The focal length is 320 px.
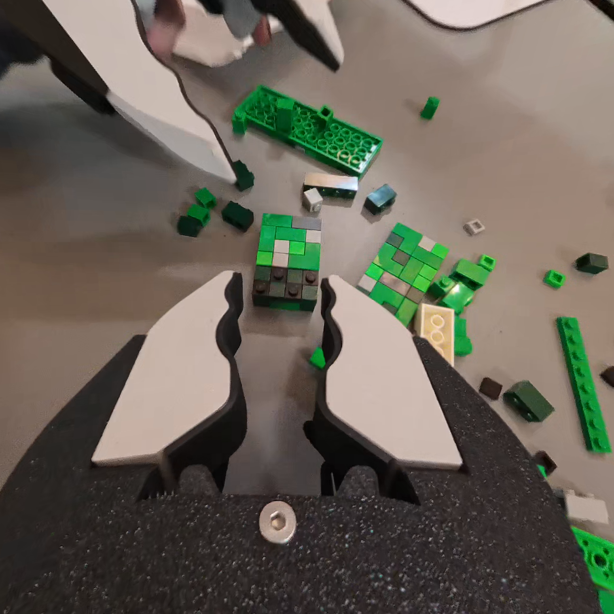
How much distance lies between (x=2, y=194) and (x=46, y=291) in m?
0.08

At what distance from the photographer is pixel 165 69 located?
117mm

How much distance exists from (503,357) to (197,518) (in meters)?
0.17

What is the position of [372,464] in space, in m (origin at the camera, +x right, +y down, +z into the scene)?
(0.013, 0.032, 0.066)

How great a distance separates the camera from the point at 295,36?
0.14 metres

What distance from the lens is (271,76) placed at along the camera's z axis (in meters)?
0.23

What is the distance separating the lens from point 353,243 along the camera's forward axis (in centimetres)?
18.8

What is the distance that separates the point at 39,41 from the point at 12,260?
0.11 meters

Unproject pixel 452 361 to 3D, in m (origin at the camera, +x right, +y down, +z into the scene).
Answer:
(0.068, 0.025, 0.157)

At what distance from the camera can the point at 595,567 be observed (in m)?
0.14

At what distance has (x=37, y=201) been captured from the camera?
178 mm

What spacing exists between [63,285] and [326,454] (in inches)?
6.57

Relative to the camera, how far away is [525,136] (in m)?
0.23

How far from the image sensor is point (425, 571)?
4.6 cm

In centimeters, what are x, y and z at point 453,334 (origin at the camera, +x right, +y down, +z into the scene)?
(7.2, 1.3, 16.5)

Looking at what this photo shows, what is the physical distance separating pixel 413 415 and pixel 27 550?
7.3 cm

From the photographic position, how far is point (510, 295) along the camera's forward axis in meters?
0.18
